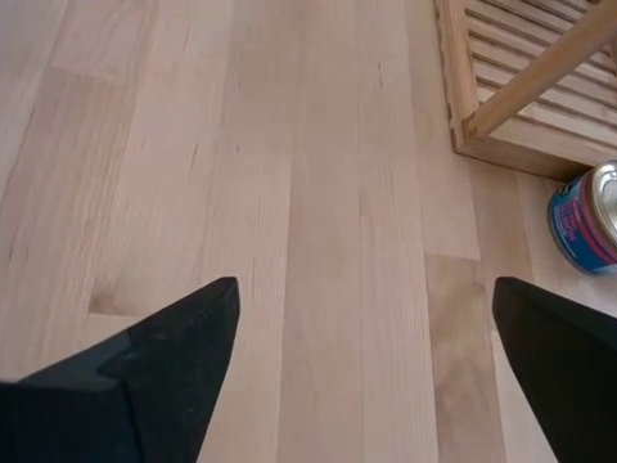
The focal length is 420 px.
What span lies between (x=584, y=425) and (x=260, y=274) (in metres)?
0.173

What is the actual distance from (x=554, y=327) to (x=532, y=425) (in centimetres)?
21.8

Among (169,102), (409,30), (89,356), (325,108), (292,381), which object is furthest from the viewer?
(409,30)

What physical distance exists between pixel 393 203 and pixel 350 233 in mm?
41

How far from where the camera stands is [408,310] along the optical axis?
0.250 metres

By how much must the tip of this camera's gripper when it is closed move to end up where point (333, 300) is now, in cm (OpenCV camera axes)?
(-0.1, 2.1, 12.8)

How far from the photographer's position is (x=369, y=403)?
0.728 ft

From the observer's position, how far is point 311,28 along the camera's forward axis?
0.307 metres

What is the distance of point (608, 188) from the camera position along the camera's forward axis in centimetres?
29.2

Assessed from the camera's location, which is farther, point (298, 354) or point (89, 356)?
point (298, 354)

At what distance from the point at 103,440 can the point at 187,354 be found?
0.023 metres

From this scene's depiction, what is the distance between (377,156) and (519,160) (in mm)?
122

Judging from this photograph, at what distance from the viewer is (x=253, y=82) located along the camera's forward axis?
10.69 inches

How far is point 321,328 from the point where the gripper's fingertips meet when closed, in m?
0.125

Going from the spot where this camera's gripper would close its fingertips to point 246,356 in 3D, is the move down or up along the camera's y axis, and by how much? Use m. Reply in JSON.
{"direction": "down", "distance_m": 0.044}

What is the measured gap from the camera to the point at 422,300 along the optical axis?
0.256 metres

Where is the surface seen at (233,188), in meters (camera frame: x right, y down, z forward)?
(-0.043, -0.025, 0.241)

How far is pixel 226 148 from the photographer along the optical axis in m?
0.248

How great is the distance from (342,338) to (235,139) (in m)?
0.133

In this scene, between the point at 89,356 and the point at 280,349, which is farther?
the point at 280,349

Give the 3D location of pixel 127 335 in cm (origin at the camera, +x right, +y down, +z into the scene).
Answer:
(-3.1, 1.8, 7.3)

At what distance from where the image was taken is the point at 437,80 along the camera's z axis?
33.3cm

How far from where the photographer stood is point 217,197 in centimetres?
23.6

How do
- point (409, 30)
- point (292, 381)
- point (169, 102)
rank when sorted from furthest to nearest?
point (409, 30)
point (169, 102)
point (292, 381)

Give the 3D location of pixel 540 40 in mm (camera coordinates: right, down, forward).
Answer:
(232, -191, 401)

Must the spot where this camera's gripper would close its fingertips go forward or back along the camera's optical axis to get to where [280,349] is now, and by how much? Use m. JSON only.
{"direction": "forward", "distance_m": 0.108}

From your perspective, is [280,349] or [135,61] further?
[135,61]
